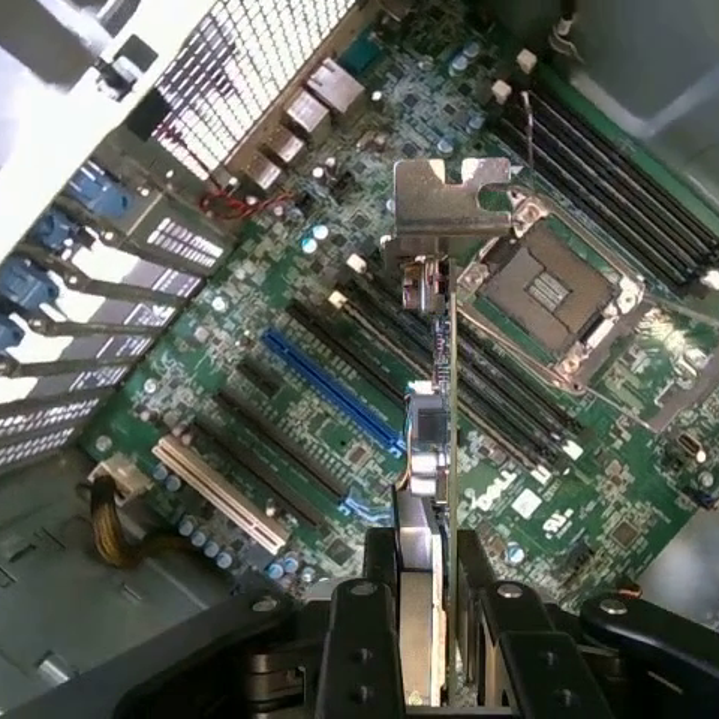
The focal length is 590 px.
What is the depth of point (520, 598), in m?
0.105
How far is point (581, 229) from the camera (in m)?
0.314
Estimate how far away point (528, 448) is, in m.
0.313
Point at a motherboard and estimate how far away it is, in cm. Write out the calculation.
Pixel: (634, 345)
Opposite edges: (254, 217), (669, 540)
Span in pixels = √((669 − 254)² + (540 − 217)²) = 526 px
True span ≈ 28.6 cm
Distance = focal length × true span / span in pixels = 590 × 28.6 / 526 = 32.1 cm
